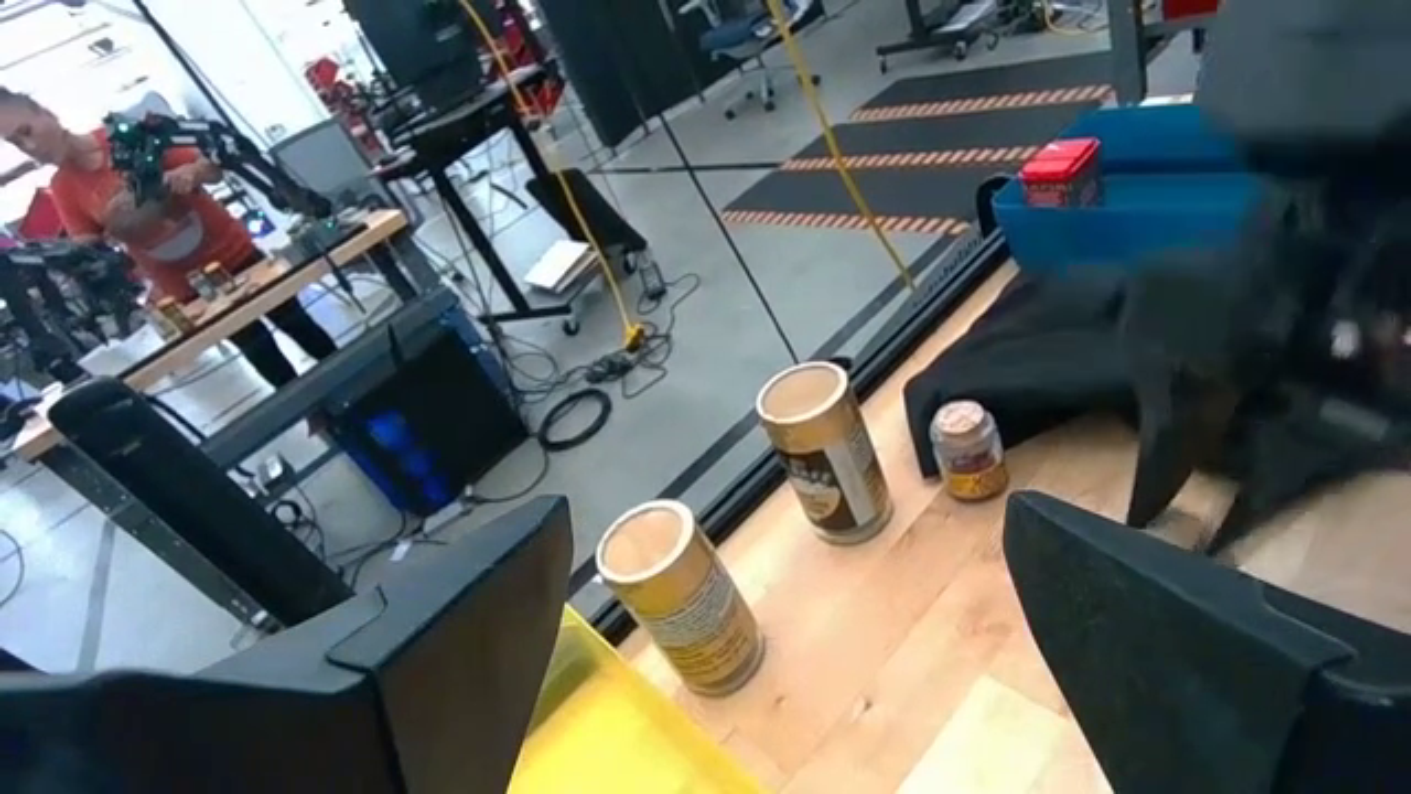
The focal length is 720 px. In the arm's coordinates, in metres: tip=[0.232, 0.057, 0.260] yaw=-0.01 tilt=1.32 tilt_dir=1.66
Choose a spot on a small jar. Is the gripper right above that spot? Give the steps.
Small jar: pixel (966, 442)
Going straight down, the gripper lands: below the picture
Gap right in the picture ≈ 0.069 m
Gap up in the picture ≈ 0.266 m
Picture right, in the arm's axes = (cos(yaw), sin(yaw)) = (cos(-0.01), sin(-0.01)) = (1.000, -0.010)
Picture up, in the arm's axes = (-sin(yaw), cos(yaw)) = (0.010, 1.000)
Move = gap right × picture right + gap up × picture up = 0.069 × (1.000, -0.010) + 0.266 × (0.010, 1.000) = (0.072, 0.265) m
New position = tip + move = (0.232, 0.057) + (0.072, 0.265) = (0.304, 0.322) m
Distance to move = √(0.072² + 0.265²) = 0.275 m
Lined up (within 0.02 m)? 0.275 ≥ 0.02, so no
